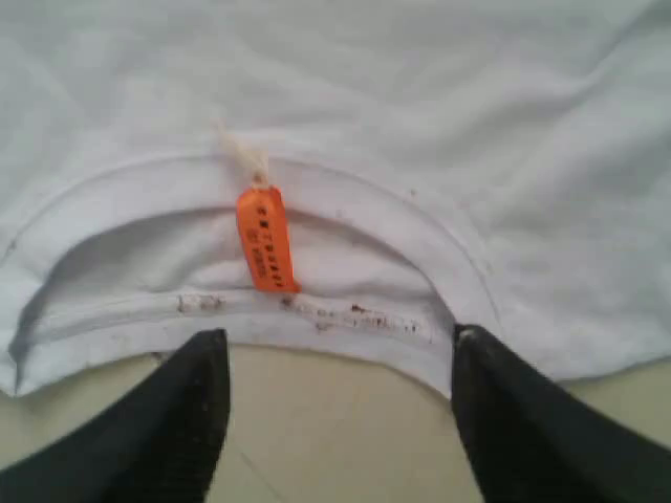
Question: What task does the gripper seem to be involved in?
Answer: It seems to be handling or arranging a piece of white clothing laid on a flat surface.

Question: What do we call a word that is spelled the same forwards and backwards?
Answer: It is called a palindrome.

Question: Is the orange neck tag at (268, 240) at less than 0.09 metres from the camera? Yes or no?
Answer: No

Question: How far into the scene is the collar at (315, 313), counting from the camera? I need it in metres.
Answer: Seen from the camera, the collar at (315, 313) lies at a depth of 0.204 metres.

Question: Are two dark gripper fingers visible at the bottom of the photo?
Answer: Yes, two are visible.

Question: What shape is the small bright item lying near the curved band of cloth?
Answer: It is a narrow, elongated rectangle.

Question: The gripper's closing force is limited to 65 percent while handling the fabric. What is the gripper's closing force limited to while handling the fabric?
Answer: The closing force is limited to 65 percent.

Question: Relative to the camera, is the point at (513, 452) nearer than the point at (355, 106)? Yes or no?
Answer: Yes

